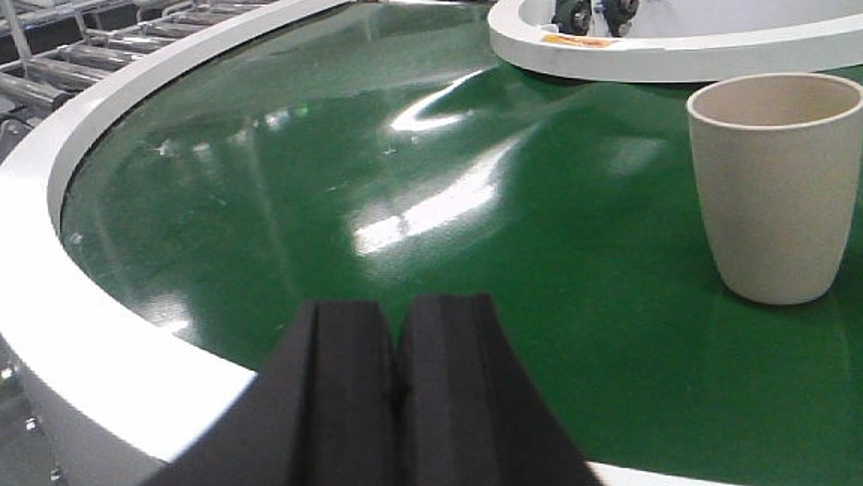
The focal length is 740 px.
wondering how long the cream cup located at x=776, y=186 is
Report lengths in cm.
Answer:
12 cm
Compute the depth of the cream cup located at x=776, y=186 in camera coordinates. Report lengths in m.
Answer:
0.34 m
